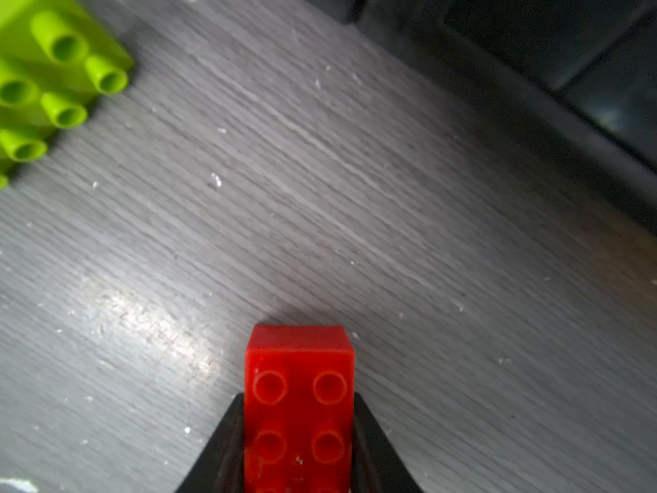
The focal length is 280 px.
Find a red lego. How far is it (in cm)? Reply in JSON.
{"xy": [298, 360], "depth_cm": 7.6}
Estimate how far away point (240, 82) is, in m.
0.088
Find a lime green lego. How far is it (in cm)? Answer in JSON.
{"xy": [19, 60], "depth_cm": 6.5}
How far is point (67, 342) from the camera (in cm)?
9.5
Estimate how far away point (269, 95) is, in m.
0.088
